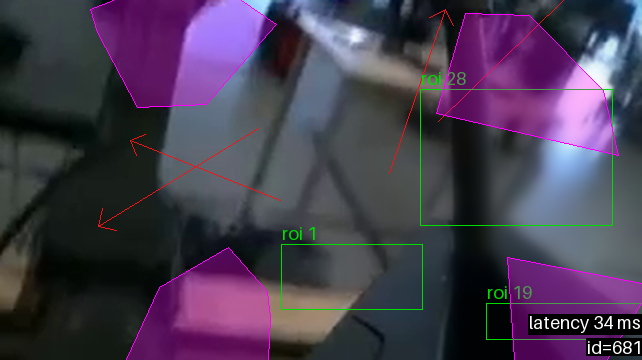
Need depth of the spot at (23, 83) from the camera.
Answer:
Approximately 1.04 metres
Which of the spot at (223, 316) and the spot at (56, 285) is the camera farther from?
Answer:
The spot at (223, 316)
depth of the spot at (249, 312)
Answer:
Approximately 0.83 metres
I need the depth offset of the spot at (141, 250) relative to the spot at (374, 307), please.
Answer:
Approximately 0.34 metres
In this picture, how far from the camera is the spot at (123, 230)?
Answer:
Approximately 0.42 metres
